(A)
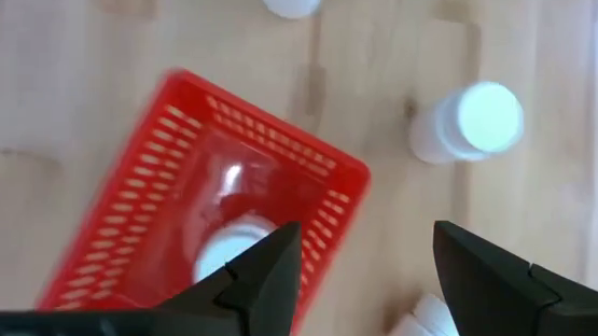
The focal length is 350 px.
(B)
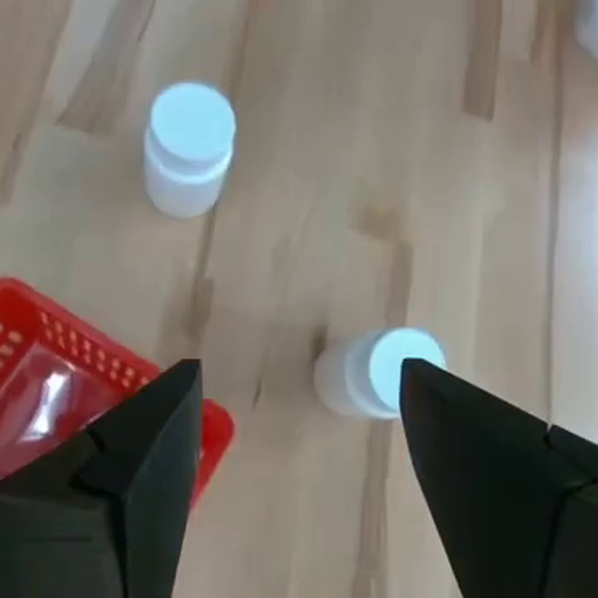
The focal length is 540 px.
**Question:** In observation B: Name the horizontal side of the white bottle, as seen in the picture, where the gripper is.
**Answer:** right

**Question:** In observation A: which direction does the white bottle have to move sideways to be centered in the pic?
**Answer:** left

